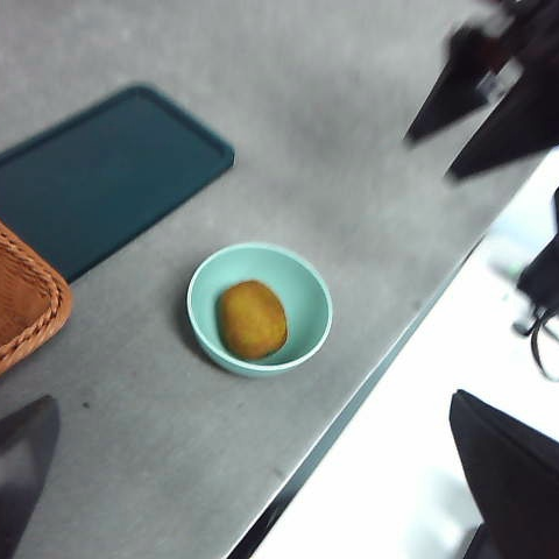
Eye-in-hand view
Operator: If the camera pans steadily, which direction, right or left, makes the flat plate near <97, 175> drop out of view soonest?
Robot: right
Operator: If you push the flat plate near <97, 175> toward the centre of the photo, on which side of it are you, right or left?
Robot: left
